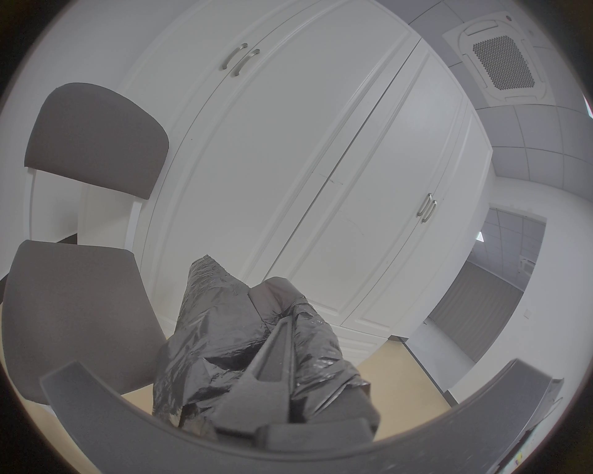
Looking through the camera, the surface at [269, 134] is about 36.7 centimeters away.
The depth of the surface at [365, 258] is 53.3 centimeters.
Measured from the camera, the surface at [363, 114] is 37.8 centimeters away.
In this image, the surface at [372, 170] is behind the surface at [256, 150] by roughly 6.0 centimeters.
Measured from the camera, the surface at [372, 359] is 118.6 centimeters away.
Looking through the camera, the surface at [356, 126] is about 38.8 centimeters away.
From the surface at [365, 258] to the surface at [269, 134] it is 49.1 centimeters.
